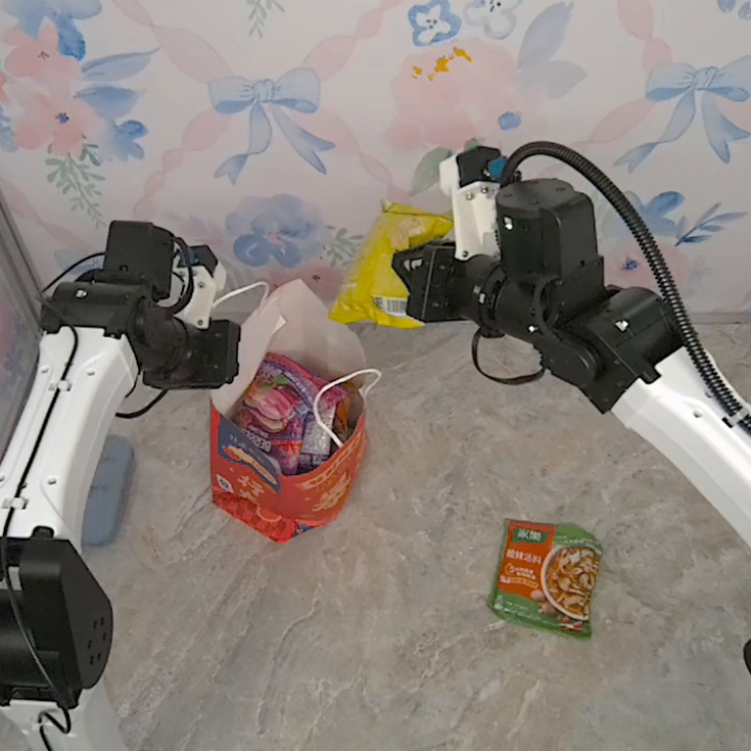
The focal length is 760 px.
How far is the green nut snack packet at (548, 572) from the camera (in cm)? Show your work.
Endpoints: (538, 622), (557, 521)
Real size ≈ 13.3 cm
Size in pixels = √((557 − 538)² + (622 − 521)²) = 103 px
Depth = focal length × real size ÷ size in pixels = 760 × 13.3 ÷ 103 = 98.1 cm
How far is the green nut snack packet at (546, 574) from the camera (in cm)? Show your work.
Endpoints: (495, 565), (598, 584)
Real size ≈ 12.4 cm
Size in pixels = √((598 − 495)² + (584 − 565)²) = 105 px
Depth = focal length × real size ÷ size in pixels = 760 × 12.4 ÷ 105 = 89.8 cm
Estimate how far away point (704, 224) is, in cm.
113.6
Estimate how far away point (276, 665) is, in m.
0.879
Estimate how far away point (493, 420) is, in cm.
111.1
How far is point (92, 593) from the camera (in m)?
0.506
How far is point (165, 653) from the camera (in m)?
0.890
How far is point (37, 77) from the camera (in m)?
0.951
